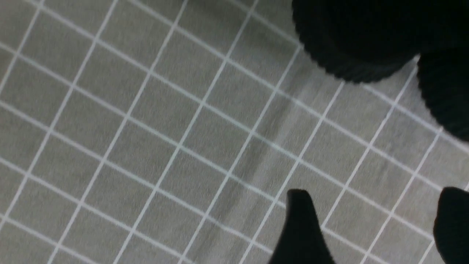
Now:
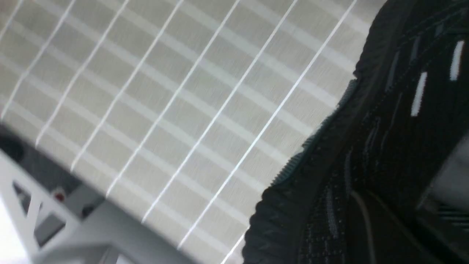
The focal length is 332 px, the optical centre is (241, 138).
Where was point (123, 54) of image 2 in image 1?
out of view
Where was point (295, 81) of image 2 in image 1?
[168, 158]
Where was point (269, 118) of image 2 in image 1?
[144, 205]
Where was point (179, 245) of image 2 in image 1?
out of view
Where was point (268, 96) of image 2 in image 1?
[139, 179]
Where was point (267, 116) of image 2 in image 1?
[140, 203]
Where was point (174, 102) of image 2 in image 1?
[22, 200]
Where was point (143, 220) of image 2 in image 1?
out of view
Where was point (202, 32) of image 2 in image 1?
[45, 110]
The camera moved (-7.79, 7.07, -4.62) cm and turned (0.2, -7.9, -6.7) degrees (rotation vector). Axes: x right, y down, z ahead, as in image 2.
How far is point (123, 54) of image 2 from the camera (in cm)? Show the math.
In image 1: out of view, so can't triangulate
Depth by eye: about 35.0 cm
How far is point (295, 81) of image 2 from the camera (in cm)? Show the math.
In image 1: (168, 158)
Lens distortion: small
With the camera's turn undone = (168, 158) rotated by (-0.2, 7.9, 6.7) degrees = (213, 153)
Parallax in x = 213 - 295 = -82 px
Pixels from centre = 213 - 241 = -28 px
Depth = (focal length * move right - pixels from centre * move ahead) / parallax = (332 * (-7.79) - (-28) * (-4.62)) / (-82) = (-2586.28 - 129.36) / (-82) = -2715.64 / (-82) = 33.1 cm
